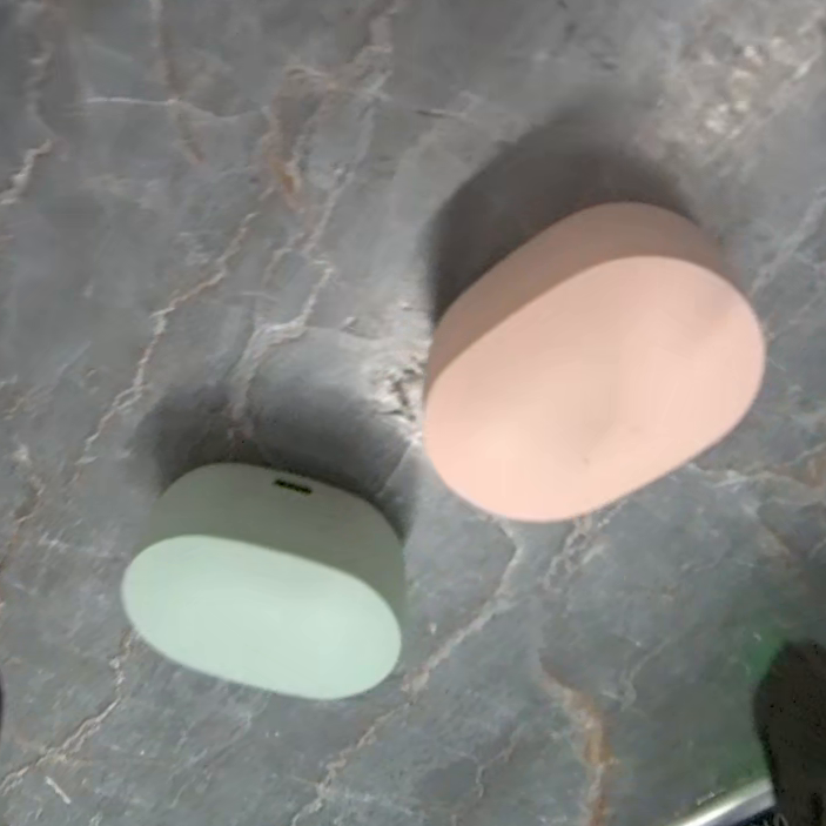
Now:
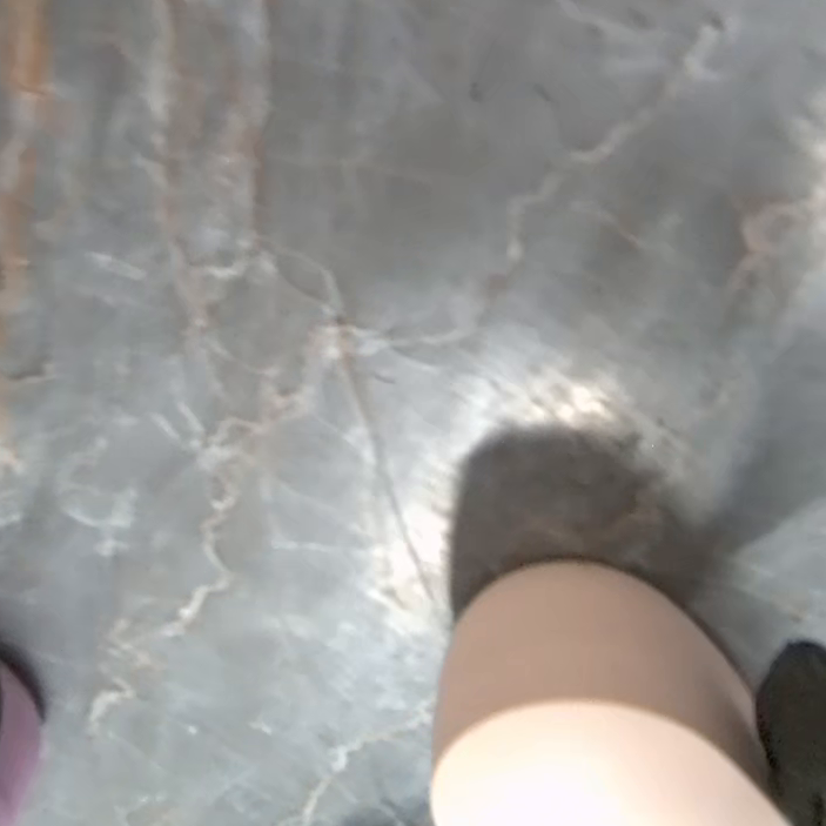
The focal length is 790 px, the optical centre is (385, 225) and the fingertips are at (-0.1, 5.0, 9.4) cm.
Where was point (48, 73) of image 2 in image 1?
out of view
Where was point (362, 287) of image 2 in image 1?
out of view
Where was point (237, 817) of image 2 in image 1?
[80, 394]
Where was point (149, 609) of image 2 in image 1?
out of view
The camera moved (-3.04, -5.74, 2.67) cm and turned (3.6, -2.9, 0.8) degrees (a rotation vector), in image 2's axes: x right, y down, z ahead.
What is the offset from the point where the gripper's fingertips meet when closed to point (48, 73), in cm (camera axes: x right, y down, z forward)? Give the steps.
In image 1: out of view, so can't triangulate
Depth ≈ 9.7 cm
Right of the camera = (x - centre x) × depth / focal length = (48 - 385) × 9.7 / 790 = -4.1 cm
Down from the camera = (y - centre y) × depth / focal length = (73 - 225) × 9.7 / 790 = -1.9 cm
From the fingertips = (right, down, depth) - fingertips = (-4.1, -1.9, 9.7) - (-0.1, 5.0, 9.4) = (-4.0, -6.9, 0.3) cm
Would the fingertips close on that exact spot? no
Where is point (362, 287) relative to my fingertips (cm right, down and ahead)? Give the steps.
In image 1: out of view, so can't triangulate
Depth ≈ 10.2 cm
Right of the camera = (x - centre x) × depth / focal length = (362 - 385) × 10.2 / 790 = -0.3 cm
Down from the camera = (y - centre y) × depth / focal length = (287 - 225) × 10.2 / 790 = 0.8 cm
From the fingertips = (right, down, depth) - fingertips = (-0.3, 0.8, 10.2) - (-0.1, 5.0, 9.4) = (-0.2, -4.2, 0.8) cm
Would the fingertips close on that exact spot? no
